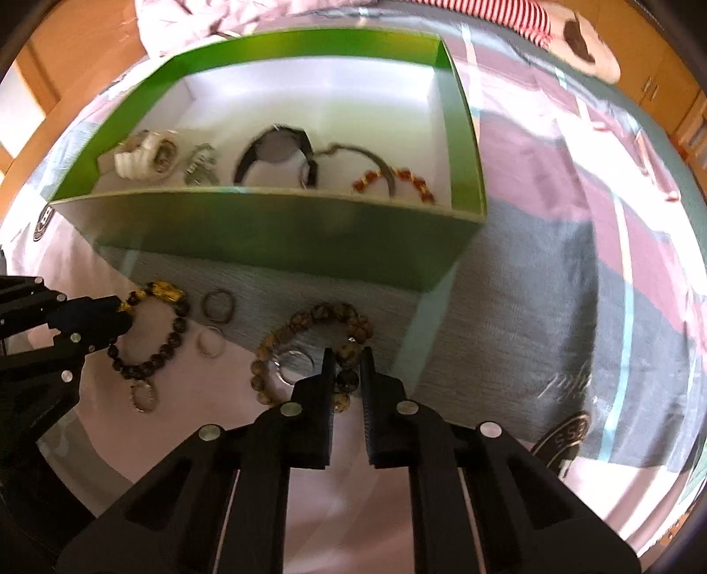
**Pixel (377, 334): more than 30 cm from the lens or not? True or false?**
false

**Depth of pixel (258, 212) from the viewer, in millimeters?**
Its depth is about 98 mm.

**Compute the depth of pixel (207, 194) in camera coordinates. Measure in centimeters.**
I'd estimate 8.9 cm.

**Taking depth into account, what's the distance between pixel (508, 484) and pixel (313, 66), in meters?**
Approximately 0.306 m.

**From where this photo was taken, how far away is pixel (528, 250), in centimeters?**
I'd estimate 15.6 cm.

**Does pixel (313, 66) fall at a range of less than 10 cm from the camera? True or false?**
false

